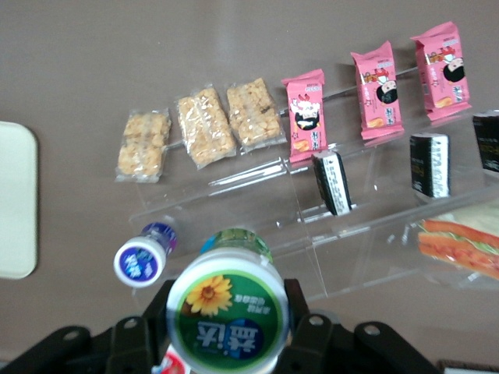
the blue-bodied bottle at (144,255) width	5.3 centimeters
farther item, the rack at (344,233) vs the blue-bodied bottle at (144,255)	The rack
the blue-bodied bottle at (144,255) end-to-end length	9.6 centimeters
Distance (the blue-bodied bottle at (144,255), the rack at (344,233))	32.2 centimeters
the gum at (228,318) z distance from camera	12.8 centimeters
